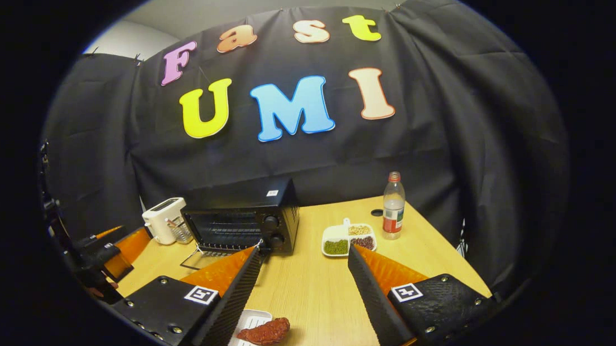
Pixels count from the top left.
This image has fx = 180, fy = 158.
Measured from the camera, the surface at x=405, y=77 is 66.6 cm away.
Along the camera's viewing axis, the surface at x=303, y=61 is 68.1 cm out.
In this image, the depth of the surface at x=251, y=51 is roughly 67.2 cm.
